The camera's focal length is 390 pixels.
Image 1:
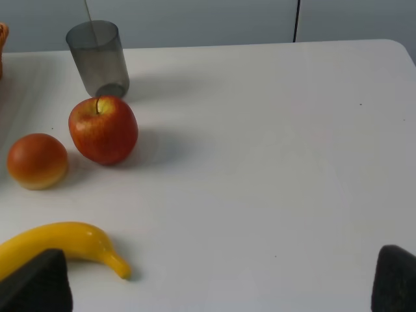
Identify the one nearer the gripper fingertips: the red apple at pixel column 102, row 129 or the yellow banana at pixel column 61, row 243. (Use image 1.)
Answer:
The yellow banana
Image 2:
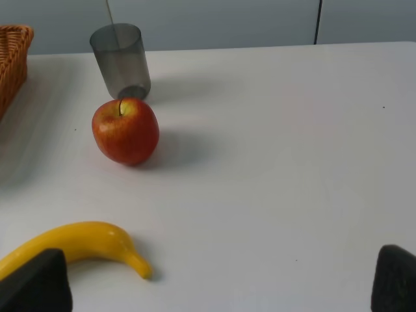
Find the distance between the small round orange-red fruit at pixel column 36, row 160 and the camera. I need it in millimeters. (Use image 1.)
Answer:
431 mm
